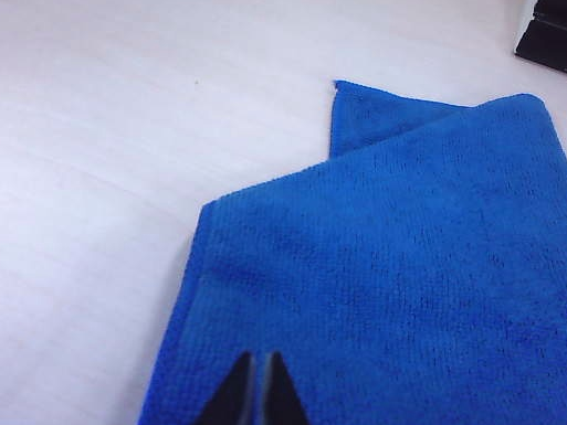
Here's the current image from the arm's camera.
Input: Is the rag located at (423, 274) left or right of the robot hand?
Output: Right, I think.
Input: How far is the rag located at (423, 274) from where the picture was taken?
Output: The camera is 189 millimeters from the rag located at (423, 274).
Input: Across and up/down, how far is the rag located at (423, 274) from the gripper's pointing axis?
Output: To center the rag located at (423, 274) on the tool axis, the gripper moves 51 millimeters to the right and 53 millimeters down.
